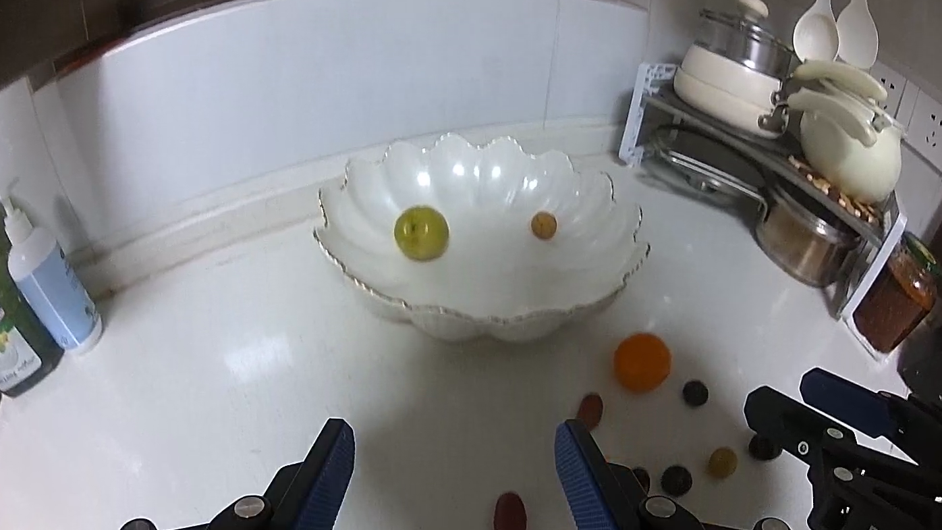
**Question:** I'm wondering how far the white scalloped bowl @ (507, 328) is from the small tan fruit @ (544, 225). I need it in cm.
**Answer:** 17.4 centimetres

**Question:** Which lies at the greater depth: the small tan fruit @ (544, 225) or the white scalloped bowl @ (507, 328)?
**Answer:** The small tan fruit

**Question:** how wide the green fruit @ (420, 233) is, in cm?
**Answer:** 4.8 centimetres

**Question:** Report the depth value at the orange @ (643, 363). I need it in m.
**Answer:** 0.280 metres

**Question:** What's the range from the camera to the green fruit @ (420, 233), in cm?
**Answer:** 34.9 centimetres

